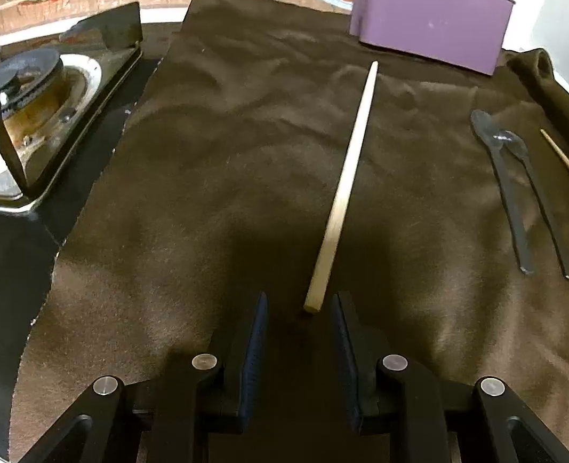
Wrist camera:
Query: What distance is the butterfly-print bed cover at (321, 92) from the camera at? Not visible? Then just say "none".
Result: none
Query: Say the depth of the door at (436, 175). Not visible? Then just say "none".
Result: none
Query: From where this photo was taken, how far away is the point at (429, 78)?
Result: approx. 27.6 cm
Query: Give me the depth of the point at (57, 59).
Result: approx. 18.9 cm
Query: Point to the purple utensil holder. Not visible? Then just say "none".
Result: (428, 12)
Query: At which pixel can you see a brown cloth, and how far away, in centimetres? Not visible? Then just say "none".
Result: (215, 173), 17.4 cm
